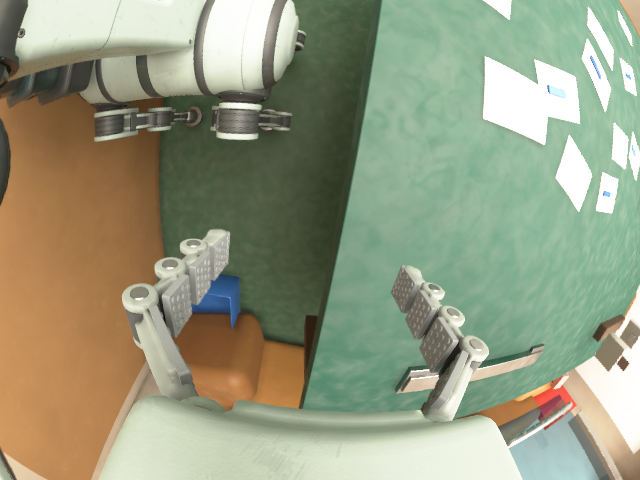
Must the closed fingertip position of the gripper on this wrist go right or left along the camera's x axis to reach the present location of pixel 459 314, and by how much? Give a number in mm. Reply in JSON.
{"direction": "right", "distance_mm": 73}

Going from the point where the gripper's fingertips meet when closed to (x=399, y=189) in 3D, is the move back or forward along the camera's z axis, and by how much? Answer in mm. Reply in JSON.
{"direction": "forward", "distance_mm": 119}

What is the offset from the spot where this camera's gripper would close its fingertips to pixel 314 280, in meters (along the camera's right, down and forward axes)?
(-0.025, 0.188, 1.068)

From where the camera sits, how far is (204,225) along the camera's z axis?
42.22 inches

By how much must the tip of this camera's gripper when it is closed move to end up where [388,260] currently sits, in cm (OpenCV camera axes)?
(9.1, 1.0, 15.5)

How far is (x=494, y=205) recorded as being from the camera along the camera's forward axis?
0.919ft

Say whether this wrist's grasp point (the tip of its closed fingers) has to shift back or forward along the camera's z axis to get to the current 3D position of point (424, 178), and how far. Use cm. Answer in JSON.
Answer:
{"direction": "forward", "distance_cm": 11.5}

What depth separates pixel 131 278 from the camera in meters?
0.822

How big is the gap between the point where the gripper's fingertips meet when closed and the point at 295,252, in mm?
1009

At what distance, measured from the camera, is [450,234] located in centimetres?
29.4

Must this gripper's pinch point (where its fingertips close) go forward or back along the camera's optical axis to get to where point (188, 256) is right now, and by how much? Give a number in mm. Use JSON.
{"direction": "back", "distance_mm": 43}

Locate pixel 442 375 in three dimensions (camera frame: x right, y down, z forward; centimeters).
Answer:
(5.3, 5.9, 8.5)

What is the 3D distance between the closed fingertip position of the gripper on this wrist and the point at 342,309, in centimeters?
20.2

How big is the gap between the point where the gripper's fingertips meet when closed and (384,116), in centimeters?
18.8

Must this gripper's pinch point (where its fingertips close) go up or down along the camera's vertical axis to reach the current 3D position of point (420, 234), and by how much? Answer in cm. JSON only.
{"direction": "up", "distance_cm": 2.4}

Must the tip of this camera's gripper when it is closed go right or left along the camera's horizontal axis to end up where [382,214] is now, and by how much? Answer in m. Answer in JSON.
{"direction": "right", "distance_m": 0.077}

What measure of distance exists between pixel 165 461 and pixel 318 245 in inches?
44.16

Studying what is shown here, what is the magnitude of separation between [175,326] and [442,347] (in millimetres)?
114

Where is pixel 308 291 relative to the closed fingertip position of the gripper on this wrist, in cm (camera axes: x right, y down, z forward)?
(-5.7, 25.0, 109.3)

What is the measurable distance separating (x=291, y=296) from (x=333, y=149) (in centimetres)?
76.0
